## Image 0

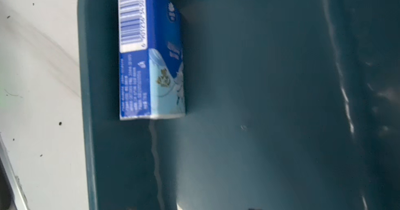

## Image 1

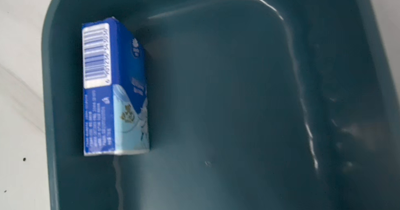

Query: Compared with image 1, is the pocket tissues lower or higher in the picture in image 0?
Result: higher
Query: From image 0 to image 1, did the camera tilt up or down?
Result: up
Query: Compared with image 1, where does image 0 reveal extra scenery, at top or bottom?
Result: bottom
